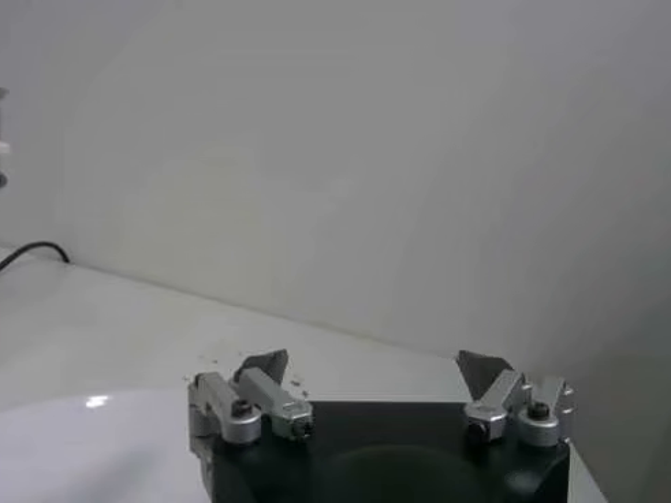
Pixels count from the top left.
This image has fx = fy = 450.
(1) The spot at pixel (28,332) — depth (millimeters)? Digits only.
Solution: 438
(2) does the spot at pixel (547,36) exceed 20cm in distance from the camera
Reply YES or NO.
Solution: YES
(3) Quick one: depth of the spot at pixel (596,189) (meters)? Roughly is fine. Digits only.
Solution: 0.51
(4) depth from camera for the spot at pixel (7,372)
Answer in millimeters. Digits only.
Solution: 375
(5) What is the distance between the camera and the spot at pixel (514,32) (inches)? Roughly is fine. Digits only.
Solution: 19
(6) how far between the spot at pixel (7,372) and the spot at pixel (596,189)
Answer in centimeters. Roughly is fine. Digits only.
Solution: 61
